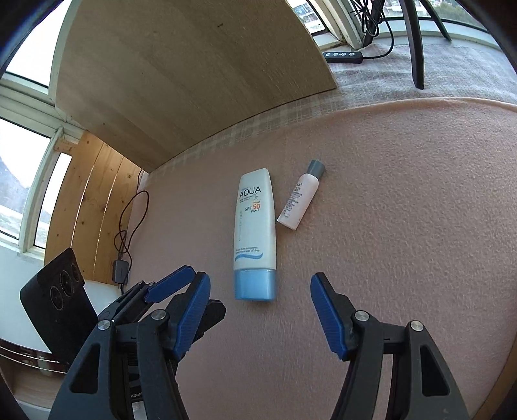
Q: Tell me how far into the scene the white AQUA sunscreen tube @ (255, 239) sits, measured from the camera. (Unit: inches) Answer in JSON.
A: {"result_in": 7.5}
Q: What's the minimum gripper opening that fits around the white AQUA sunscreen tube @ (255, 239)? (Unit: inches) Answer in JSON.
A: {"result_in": 1.7}
